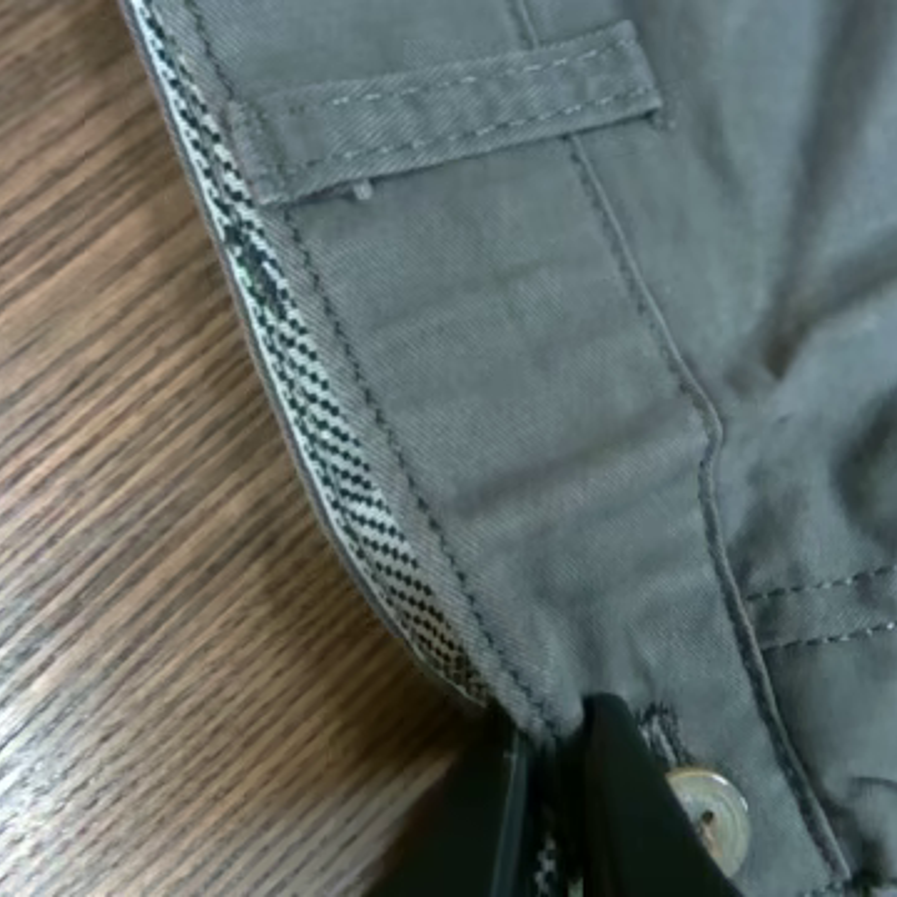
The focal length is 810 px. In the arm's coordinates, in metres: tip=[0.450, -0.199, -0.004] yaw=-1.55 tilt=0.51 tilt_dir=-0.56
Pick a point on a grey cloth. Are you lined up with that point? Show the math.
Grey cloth: pixel (816, 310)
Where the gripper would land: (534, 704)
Offset right in the image ≈ 0.040 m
Offset up in the image ≈ 0.053 m
Image right, in the arm's axes = (cos(yaw), sin(yaw)) = (cos(-1.55), sin(-1.55)) = (0.021, -1.000)
Image up, in the arm's axes = (-sin(yaw), cos(yaw)) = (1.000, 0.021)
Move = offset right × image right + offset up × image up = 0.040 × (0.021, -1.000) + 0.053 × (1.000, 0.021) = (0.054, -0.039) m
Goal = tip + move = (0.450, -0.199) + (0.054, -0.039) = (0.504, -0.238) m
Distance to move = √(0.054² + (-0.039)²) = 0.067 m
Lined up (within 0.02 m)? 0.067 ≥ 0.02, so no
